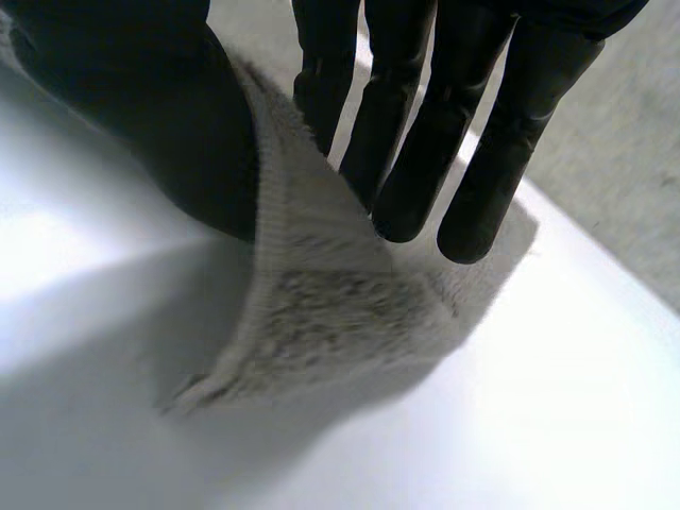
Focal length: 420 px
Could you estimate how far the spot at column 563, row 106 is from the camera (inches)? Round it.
21 in

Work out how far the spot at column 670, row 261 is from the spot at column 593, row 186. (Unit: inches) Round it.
5 in

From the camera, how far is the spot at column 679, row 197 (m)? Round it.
0.50 m

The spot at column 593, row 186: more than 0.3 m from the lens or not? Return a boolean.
true

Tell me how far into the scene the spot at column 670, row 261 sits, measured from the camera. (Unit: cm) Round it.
52 cm

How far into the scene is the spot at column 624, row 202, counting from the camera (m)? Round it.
0.53 m

